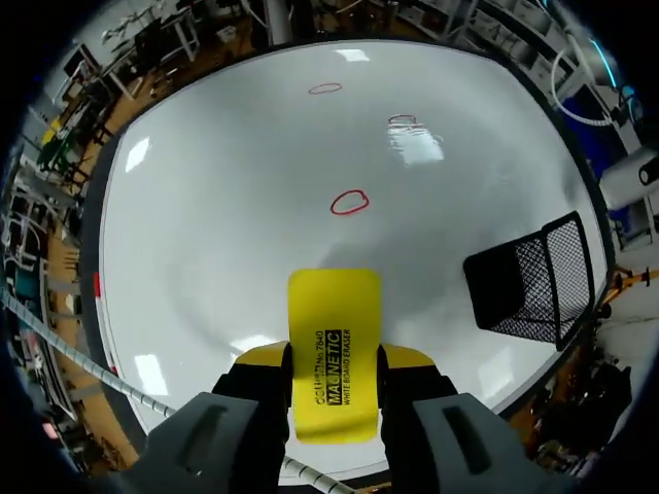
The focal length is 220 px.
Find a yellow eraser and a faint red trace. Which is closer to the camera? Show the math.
Yellow eraser: at (335, 323), depth ~ 10.0 cm
Faint red trace: at (365, 198), depth ~ 18.4 cm
Compare the depths: 10.0 < 18.4
Closer: yellow eraser
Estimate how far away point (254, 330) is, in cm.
16.4
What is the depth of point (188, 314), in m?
0.166
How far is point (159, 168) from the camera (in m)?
0.196
